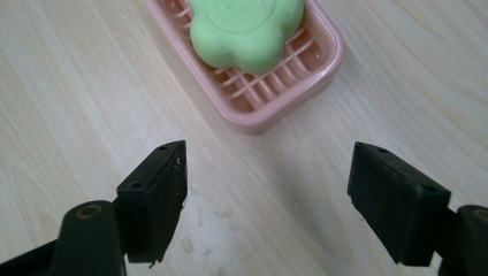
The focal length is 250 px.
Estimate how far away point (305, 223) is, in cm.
16.6
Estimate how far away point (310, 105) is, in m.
0.17
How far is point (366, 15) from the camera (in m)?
0.17
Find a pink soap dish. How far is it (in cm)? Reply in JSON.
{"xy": [253, 99], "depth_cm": 16.3}
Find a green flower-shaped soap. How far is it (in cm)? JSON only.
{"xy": [241, 29], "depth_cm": 12.8}
